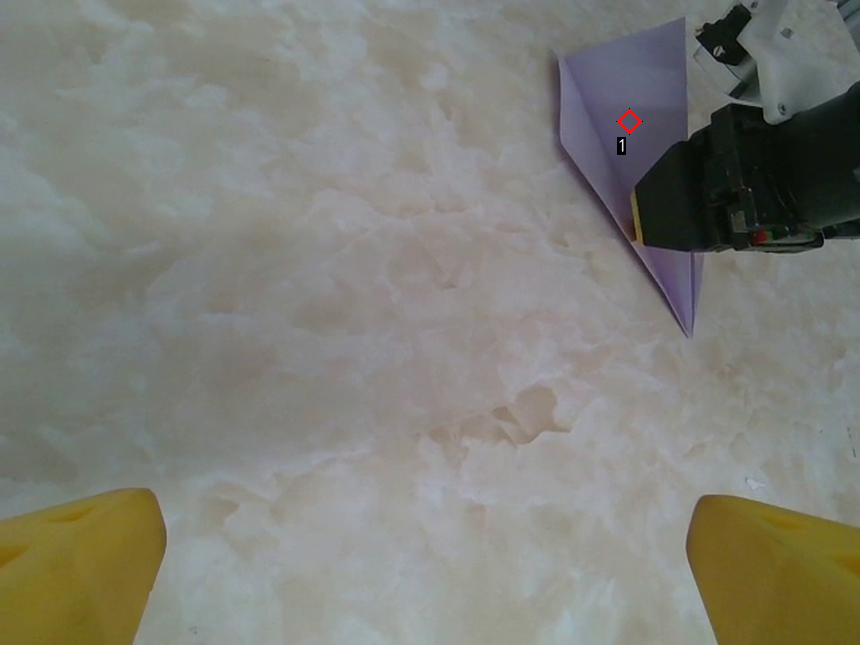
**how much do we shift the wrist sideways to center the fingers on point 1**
13.6 cm to the right

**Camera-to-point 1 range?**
34.9 cm

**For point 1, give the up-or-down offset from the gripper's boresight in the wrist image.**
4.1 cm up

